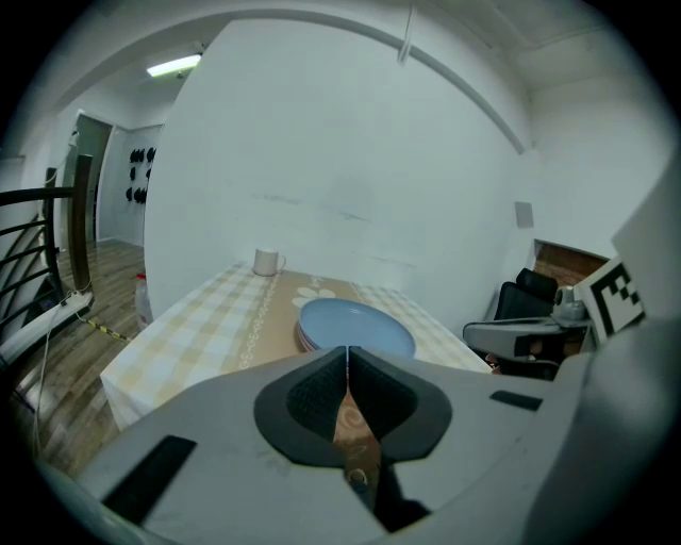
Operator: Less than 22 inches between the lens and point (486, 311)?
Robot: No.
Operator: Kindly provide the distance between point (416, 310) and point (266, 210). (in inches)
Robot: 28.7
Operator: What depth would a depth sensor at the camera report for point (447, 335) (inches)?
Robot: 18.0
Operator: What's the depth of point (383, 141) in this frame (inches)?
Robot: 23.1
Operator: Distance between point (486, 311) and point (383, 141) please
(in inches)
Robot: 59.3
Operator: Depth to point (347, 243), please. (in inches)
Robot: 27.3
